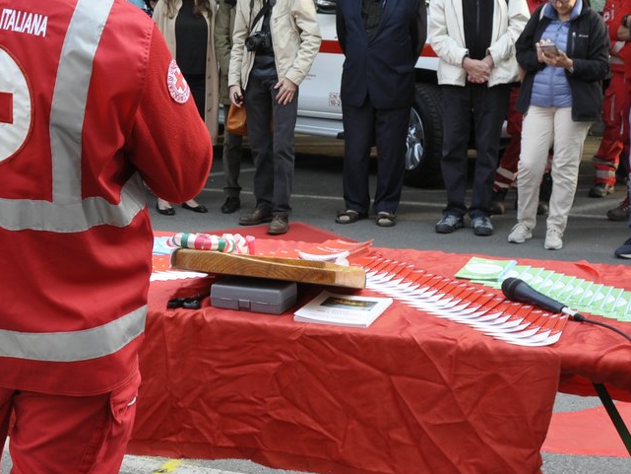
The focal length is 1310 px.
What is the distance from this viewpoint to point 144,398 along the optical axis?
3.51 m

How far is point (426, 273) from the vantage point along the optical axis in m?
3.99

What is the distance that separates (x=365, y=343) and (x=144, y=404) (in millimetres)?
637

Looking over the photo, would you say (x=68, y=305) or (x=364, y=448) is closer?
(x=68, y=305)

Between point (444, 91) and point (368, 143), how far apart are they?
0.68 meters

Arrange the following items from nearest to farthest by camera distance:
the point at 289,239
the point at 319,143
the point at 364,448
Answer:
the point at 364,448
the point at 289,239
the point at 319,143

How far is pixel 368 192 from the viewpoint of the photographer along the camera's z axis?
9894 mm

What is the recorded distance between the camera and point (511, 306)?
11.8ft

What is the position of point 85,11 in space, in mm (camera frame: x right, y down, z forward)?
(-438, -430, 2461)

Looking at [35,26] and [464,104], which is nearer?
[35,26]

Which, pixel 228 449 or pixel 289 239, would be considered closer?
pixel 228 449

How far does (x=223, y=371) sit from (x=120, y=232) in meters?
0.89

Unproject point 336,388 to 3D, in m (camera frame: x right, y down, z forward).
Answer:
(0.05, 0.38, 3.35)

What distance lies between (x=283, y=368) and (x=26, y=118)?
1.17 meters

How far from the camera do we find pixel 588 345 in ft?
10.7

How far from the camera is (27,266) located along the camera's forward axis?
2.53m

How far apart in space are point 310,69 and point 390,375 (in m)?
6.99

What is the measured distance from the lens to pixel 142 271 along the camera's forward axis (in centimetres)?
273

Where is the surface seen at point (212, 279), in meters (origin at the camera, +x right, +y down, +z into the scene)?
(-0.29, 0.12, 3.64)

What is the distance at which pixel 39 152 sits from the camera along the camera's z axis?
2.48 meters

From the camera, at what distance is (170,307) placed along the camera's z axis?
3.48m

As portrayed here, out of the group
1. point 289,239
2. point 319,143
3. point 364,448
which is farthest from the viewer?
point 319,143

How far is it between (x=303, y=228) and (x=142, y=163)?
7.81 ft
